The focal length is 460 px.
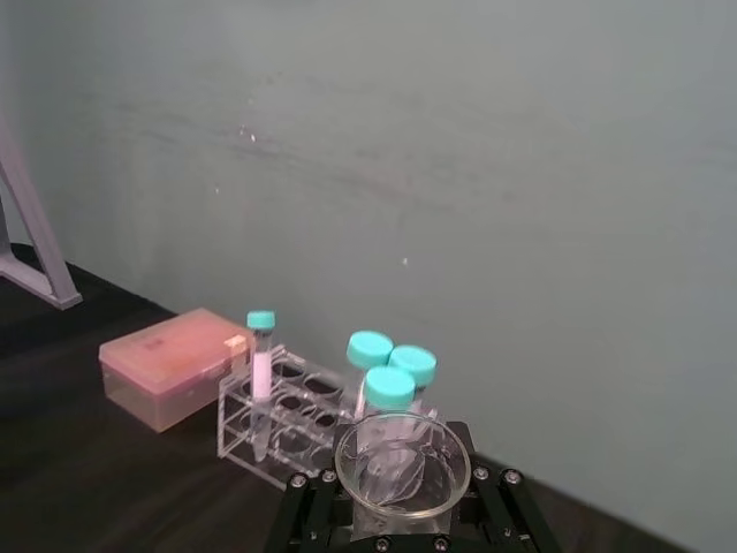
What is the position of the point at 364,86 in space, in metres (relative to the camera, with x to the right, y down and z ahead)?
(-0.005, -0.280, 0.665)

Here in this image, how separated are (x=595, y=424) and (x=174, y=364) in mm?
565

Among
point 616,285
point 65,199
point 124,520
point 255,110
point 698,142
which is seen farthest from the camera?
point 65,199

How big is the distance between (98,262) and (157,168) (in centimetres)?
36.6

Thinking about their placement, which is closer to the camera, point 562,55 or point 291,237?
point 562,55

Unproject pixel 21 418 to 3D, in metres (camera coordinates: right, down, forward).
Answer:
(-0.294, 0.120, 0.381)

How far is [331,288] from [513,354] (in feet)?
1.05

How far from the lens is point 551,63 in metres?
0.54

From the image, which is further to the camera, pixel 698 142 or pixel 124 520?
pixel 698 142

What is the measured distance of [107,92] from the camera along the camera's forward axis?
3.077 feet

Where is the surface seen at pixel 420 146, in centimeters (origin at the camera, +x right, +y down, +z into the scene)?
(7.6, -18.7, 65.0)

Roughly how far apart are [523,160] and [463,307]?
227mm

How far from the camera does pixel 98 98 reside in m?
0.96

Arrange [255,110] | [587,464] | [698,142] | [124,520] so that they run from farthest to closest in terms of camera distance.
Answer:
1. [255,110]
2. [587,464]
3. [698,142]
4. [124,520]

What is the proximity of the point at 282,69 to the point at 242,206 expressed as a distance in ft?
0.83

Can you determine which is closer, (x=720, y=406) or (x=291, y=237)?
(x=720, y=406)

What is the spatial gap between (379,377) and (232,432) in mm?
176

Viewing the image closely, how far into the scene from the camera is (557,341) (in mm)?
633

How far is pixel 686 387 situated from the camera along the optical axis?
1.874ft

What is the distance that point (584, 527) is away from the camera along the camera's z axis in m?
0.36

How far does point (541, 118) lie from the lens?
565 millimetres

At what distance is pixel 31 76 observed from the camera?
104.8cm

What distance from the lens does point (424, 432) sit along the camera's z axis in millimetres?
149
